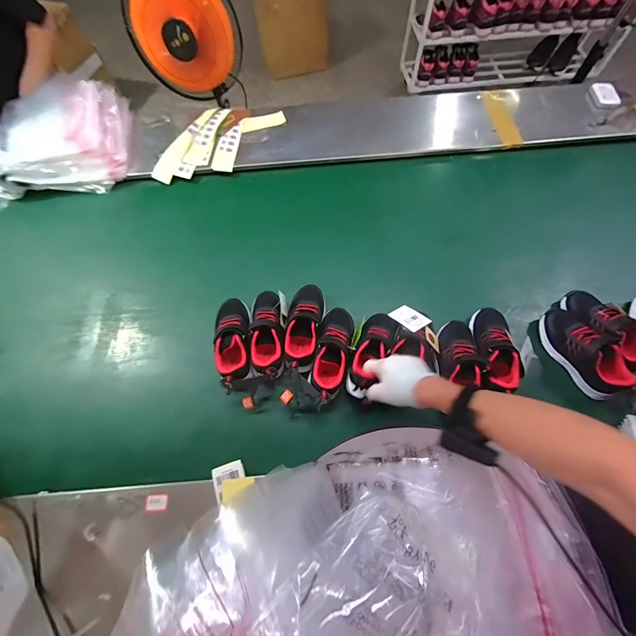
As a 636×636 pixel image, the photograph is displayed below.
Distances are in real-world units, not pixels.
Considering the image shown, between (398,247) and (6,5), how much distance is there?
3.708 ft

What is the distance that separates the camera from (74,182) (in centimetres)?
77.6

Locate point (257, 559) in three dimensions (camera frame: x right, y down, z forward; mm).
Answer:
(-41, 163, 207)

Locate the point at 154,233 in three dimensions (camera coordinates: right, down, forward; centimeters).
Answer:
(-40.0, -20.6, 75.4)

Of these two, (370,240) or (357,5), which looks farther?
(357,5)

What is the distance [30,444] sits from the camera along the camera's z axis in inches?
21.83

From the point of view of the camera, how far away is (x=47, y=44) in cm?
83.7

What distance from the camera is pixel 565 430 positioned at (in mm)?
298

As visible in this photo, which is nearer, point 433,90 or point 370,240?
point 370,240

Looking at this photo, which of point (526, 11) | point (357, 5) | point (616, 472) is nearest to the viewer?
point (616, 472)

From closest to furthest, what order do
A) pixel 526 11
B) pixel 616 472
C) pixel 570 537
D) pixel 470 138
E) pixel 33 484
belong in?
pixel 616 472 → pixel 570 537 → pixel 33 484 → pixel 470 138 → pixel 526 11

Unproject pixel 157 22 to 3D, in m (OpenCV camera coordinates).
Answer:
(-0.418, -0.771, 0.803)

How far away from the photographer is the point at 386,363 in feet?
1.660

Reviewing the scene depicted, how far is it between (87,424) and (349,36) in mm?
2711

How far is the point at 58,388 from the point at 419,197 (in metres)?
0.923

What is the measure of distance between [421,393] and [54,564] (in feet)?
1.970

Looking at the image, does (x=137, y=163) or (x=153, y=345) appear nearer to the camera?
(x=153, y=345)

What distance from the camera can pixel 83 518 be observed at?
1.615 ft

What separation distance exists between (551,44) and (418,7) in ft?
2.581

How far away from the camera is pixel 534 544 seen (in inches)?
16.09

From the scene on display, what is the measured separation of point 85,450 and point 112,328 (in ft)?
0.773

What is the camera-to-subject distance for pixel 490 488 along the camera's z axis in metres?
0.455

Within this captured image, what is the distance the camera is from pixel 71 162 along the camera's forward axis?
0.759m
